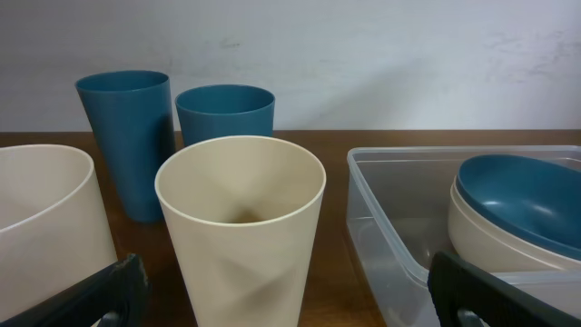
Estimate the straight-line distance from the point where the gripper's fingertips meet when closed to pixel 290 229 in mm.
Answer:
48

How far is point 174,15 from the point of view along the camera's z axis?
1.713 ft

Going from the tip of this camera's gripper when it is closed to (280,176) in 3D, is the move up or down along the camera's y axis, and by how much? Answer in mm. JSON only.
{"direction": "up", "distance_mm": 25}

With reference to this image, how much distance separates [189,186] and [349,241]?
235mm

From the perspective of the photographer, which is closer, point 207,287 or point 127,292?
point 127,292

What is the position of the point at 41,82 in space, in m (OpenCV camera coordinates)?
(-0.470, -0.154, 0.546)

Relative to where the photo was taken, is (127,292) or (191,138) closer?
(127,292)

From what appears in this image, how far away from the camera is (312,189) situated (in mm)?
178

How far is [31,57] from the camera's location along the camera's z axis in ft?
1.725

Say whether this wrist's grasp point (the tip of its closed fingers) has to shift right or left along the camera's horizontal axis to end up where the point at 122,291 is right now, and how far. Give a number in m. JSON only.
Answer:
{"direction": "left", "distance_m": 0.046}

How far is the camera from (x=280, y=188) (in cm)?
20.6

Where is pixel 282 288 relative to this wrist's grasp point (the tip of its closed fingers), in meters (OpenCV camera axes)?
(-0.004, 0.036, 0.069)

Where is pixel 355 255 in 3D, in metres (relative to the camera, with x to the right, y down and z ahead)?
(0.073, 0.105, 0.339)

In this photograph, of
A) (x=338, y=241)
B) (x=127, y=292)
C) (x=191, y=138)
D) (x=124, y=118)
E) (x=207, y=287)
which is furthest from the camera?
(x=338, y=241)

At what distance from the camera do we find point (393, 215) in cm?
38.5

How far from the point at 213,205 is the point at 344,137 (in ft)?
1.508

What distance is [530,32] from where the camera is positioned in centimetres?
61.1

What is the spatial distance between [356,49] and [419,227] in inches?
14.81

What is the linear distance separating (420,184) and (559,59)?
1.899 feet

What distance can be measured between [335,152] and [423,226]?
230 mm

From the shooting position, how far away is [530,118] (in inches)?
28.06

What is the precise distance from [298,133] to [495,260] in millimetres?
437

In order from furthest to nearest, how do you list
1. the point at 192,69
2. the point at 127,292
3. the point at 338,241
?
the point at 192,69, the point at 338,241, the point at 127,292

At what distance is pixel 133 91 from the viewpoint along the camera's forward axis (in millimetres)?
280

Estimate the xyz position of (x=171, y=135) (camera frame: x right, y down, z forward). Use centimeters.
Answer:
(-14.1, -3.3, 34.4)

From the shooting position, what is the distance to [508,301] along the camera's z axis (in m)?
0.063

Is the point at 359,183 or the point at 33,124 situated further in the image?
the point at 33,124
